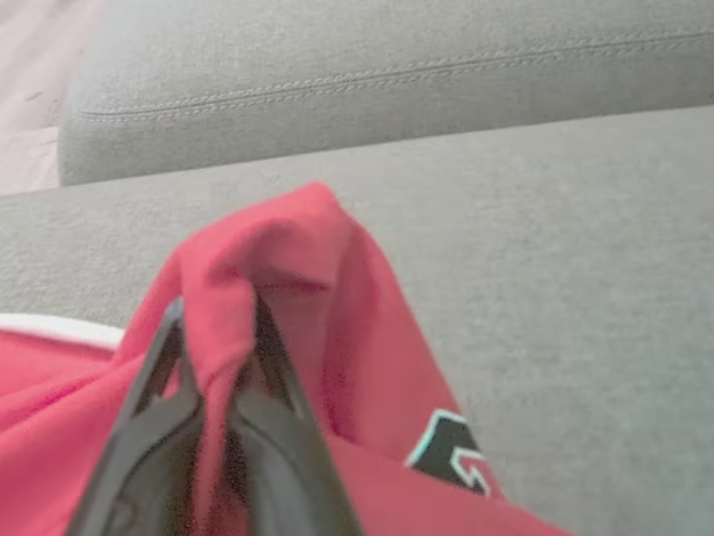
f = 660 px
Query: the camera and point (x=609, y=237) more than 10 centimetres apart? Write 1 for yes and 0 for no.
Result: 1
Query: Does point (x=638, y=407) appear deeper in the image than point (x=450, y=61)? Write 1 for yes and 0 for no.
Result: 0
Query: What's the length of the vector from point (x=455, y=260) to point (x=609, y=237)?
Result: 5.0 centimetres
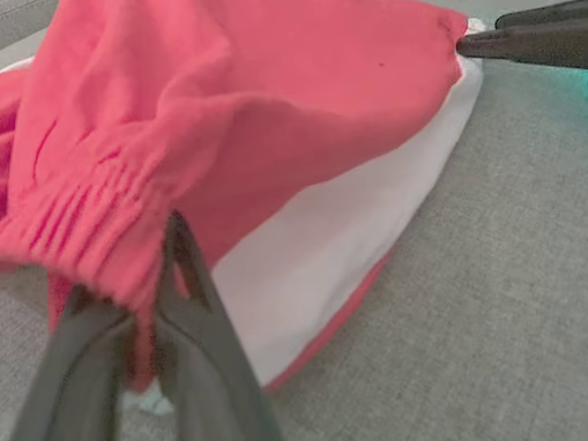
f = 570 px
Query: the camera and point (x=473, y=401) more than 30 centimetres apart? Write 1 for yes and 0 for no.
Result: 0
Query: Does point (x=529, y=267) appear deeper in the image than point (x=367, y=323)? Write 1 for yes and 0 for no.
Result: 1
Query: What's the length of the vector from point (x=507, y=413) to point (x=529, y=267)?
Result: 6.0 centimetres
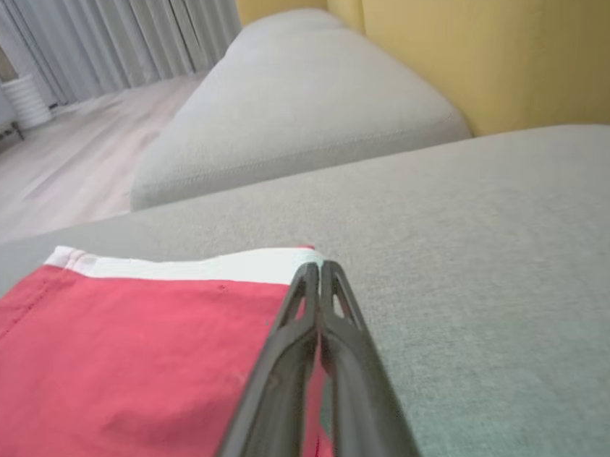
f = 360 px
Query: the camera and point (x=32, y=119) more than 150 centimetres apart? Write 1 for yes and 0 for no.
Result: 1
Query: Does point (x=607, y=149) appear deeper in the image than point (x=164, y=80)? Write 1 for yes and 0 for no.
Result: 0
Query: What's the length of the vector from point (x=2, y=198) to point (x=32, y=119)?
Result: 145.9 centimetres
